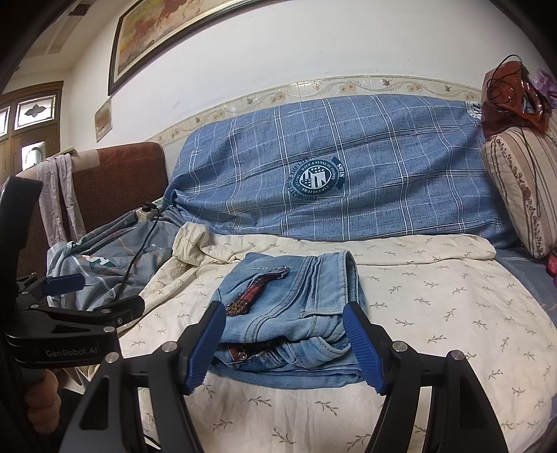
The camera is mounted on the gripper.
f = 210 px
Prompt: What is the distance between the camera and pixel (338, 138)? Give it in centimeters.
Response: 51.0 centimeters, roughly.

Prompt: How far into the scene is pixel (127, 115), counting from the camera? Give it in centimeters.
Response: I'd estimate 94.9 centimeters.

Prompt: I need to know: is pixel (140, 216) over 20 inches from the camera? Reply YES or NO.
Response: YES

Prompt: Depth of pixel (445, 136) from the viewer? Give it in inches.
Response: Close to 15.6 inches.

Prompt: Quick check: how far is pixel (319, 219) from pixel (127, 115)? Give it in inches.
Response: Looks like 57.4 inches.

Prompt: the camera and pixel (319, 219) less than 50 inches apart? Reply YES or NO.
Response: YES

